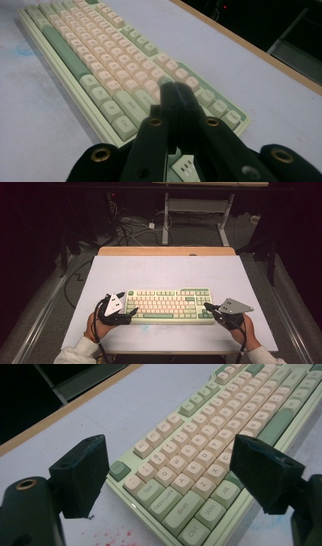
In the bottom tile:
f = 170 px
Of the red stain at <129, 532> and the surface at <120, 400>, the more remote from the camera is the surface at <120, 400>.
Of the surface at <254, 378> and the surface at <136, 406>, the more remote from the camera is the surface at <136, 406>.
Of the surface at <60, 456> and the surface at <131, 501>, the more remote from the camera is the surface at <60, 456>.
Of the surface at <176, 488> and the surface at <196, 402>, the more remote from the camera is the surface at <196, 402>.
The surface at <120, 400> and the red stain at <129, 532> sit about 28 centimetres from each other.
